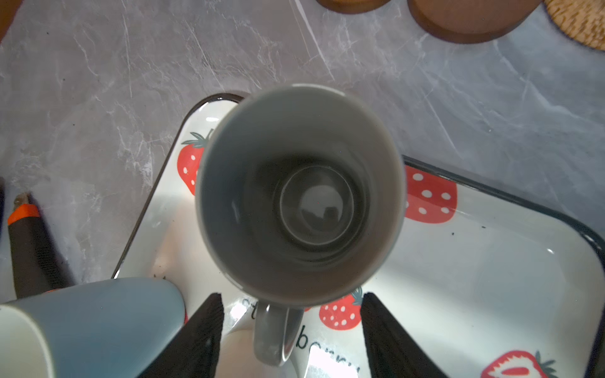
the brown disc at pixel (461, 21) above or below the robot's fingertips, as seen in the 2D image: Above.
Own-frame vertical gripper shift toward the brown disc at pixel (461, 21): Up.
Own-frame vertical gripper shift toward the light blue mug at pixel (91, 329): Down.
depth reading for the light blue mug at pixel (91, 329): 121 millimetres.
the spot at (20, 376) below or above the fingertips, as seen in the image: Below.
